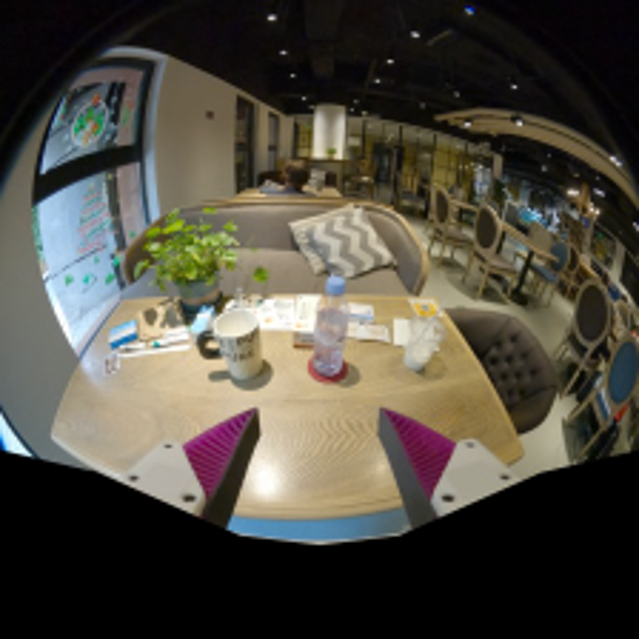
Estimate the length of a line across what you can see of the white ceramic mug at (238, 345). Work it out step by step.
Physical size ≈ 13.5 cm
Edge pixels: (214, 321), (261, 368)
Apparent size = √((261 − 214)² + (368 − 321)²) = 66 px
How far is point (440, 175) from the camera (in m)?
5.099
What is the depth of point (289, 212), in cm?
147.8
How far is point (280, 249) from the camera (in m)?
1.598
